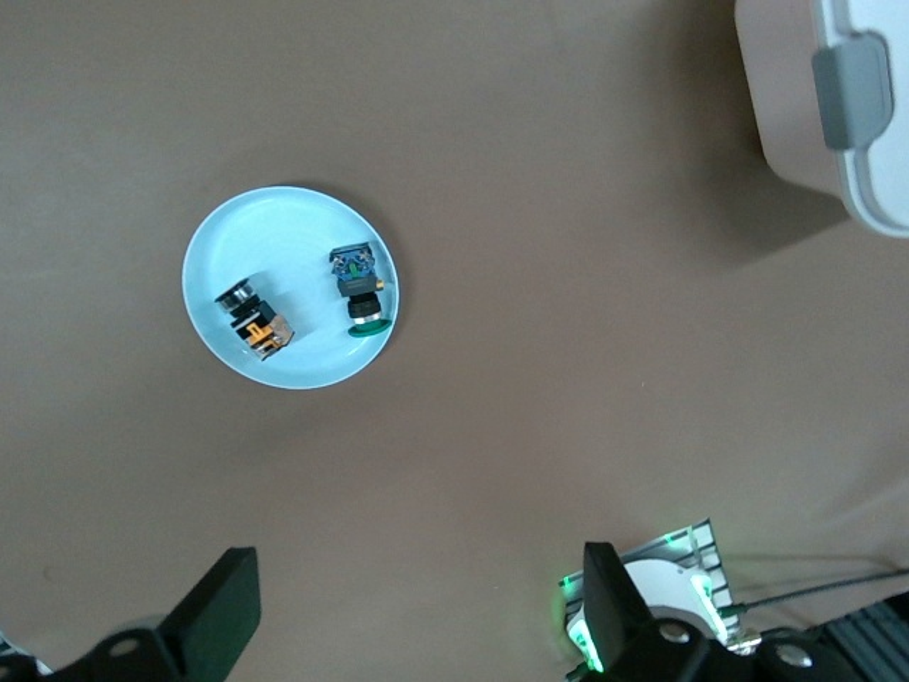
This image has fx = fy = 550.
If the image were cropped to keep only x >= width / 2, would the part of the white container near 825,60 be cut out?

No

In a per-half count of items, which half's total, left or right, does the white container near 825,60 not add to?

Left

